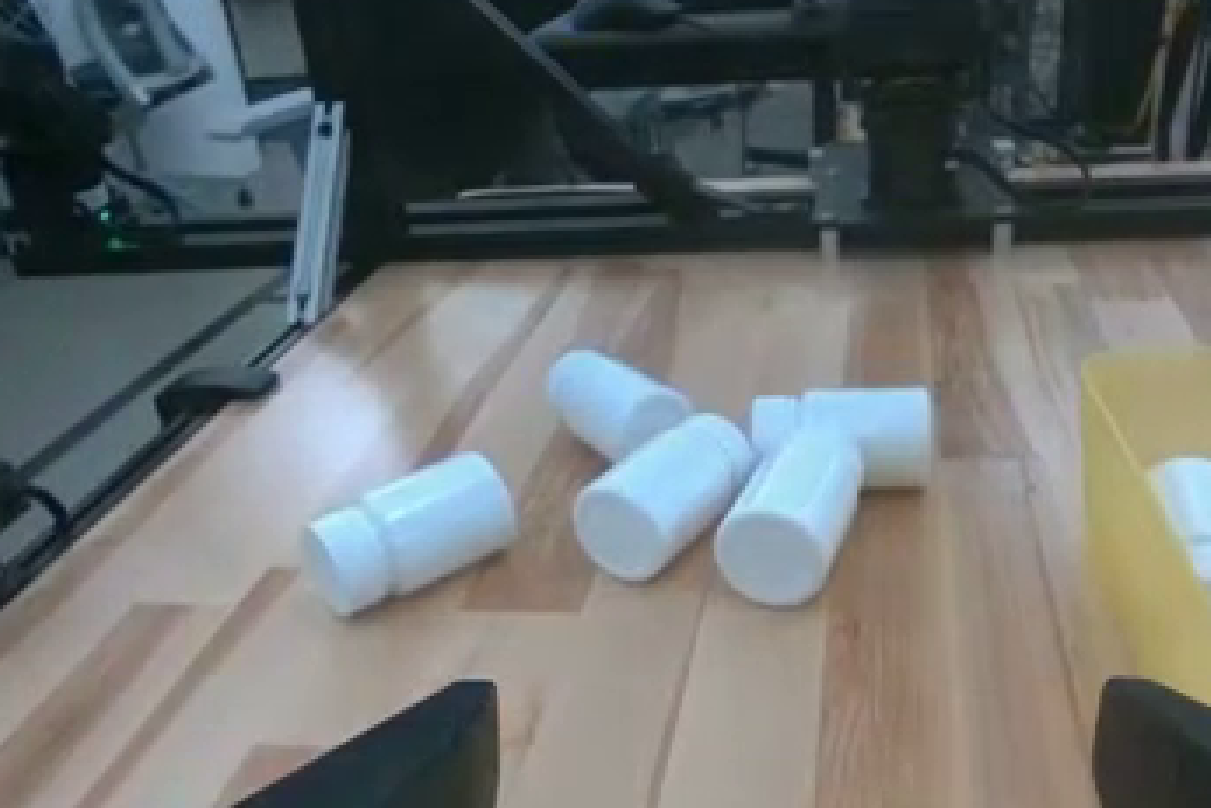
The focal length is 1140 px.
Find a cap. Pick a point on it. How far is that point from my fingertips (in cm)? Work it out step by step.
Where the fingertips would meet: pixel (804, 720), depth ≈ 10.9 cm
Cap: pixel (351, 561), depth ≈ 39.6 cm
Forward = object depth − fingertip depth = 39.6 − 10.9 = 28.7 cm
Right of the fingertips ≈ -13.0 cm
Down from the fingertips ≈ -0.6 cm
Distance = √(forward² + right² + down²) = √(28.7² + (-13.0)² + (-0.6)²) = 31.5 cm
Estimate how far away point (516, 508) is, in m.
0.47
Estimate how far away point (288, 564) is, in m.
0.45
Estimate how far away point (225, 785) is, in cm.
34.0
